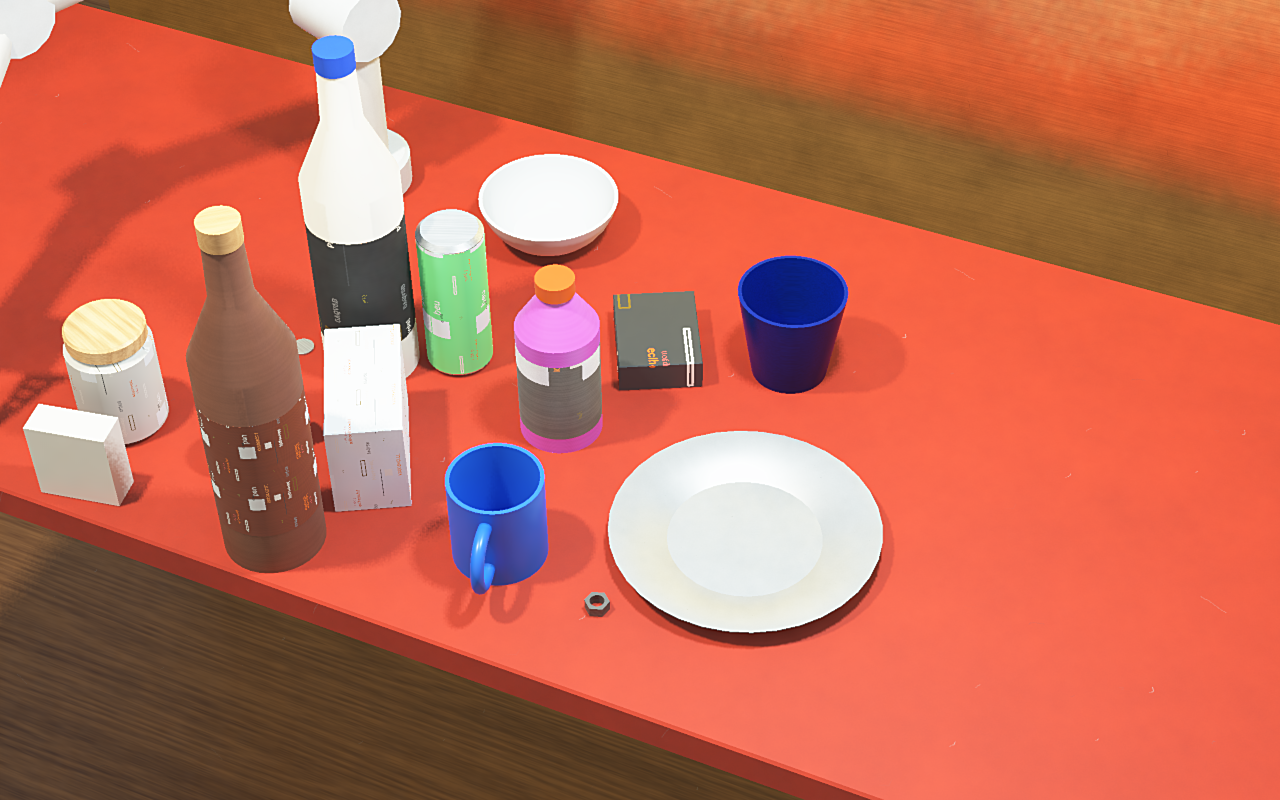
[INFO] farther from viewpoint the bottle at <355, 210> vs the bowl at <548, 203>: The bowl.
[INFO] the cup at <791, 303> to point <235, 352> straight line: 0.49 m.
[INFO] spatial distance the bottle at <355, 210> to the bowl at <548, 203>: 0.31 m.
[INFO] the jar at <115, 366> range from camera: 1.63 m.
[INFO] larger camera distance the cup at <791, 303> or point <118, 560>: Point <118, 560>.
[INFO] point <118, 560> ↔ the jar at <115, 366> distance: 1.15 m.
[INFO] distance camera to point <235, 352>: 1.45 m.
